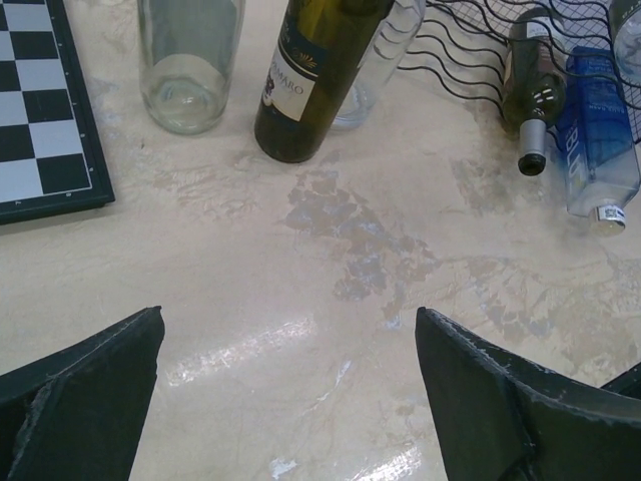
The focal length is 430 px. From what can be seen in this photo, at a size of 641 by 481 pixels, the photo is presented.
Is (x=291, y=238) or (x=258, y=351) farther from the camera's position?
(x=291, y=238)

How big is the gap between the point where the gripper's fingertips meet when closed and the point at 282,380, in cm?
22.7

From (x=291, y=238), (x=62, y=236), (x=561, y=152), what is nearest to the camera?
(x=62, y=236)

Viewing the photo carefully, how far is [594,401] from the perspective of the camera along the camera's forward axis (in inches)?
2.81

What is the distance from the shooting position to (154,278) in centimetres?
35.7

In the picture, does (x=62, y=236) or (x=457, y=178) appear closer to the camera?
(x=62, y=236)

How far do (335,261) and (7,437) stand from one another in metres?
0.357

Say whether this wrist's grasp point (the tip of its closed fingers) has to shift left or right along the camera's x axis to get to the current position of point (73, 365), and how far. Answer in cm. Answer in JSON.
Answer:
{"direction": "left", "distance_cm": 4.2}

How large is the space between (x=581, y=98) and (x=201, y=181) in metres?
0.507

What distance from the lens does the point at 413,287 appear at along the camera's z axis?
436mm

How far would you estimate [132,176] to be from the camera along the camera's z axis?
1.275ft

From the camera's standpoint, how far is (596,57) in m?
0.611

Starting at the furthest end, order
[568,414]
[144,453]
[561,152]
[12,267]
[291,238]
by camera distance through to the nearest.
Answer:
[561,152], [291,238], [12,267], [144,453], [568,414]

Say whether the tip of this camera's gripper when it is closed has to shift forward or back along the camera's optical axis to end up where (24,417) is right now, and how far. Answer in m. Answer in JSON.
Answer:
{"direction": "back", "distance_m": 0.075}

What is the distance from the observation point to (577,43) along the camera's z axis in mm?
655

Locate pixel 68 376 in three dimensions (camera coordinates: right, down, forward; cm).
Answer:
(-5.2, 2.8, 8.6)

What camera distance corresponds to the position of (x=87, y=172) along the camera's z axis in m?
0.355

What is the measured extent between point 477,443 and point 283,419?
27.3 centimetres

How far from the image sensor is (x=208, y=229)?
39.1cm

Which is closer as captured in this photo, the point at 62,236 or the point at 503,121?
the point at 62,236

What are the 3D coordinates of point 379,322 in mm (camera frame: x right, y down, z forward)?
(55, 77, 407)

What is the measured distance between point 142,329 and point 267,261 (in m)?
0.272

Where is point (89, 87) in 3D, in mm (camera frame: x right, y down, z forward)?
(-226, -149, 413)

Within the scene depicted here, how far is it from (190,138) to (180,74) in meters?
0.080

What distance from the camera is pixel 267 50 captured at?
51.3 cm

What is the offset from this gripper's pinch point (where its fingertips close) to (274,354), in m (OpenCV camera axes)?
(-0.028, 0.070, 0.215)

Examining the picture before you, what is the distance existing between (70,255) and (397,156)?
0.352 metres
